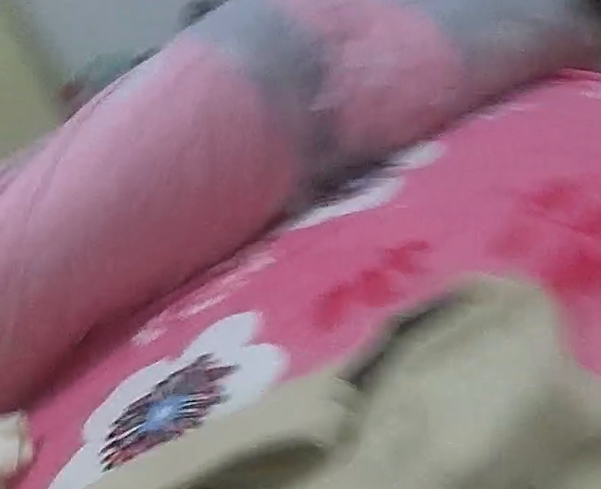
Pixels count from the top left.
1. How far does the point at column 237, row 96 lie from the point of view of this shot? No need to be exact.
~82 centimetres
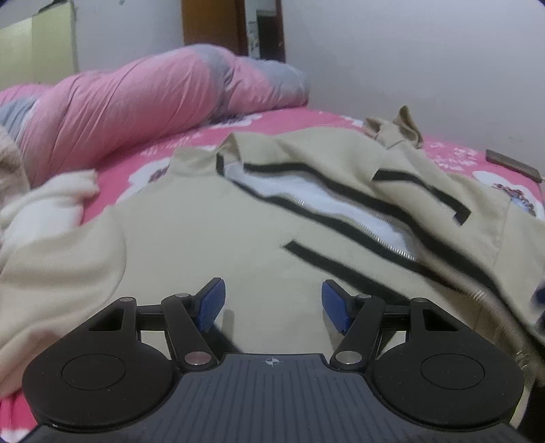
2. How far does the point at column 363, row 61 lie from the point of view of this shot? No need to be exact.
~127 centimetres
